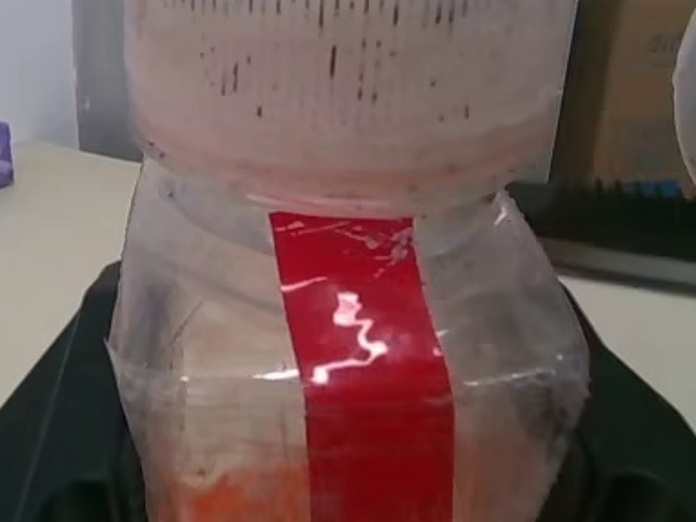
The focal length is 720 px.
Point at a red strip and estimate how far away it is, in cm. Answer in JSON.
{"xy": [373, 366], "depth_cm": 5.5}
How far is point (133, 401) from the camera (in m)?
0.062
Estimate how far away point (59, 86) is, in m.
0.848
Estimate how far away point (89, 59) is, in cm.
85.4
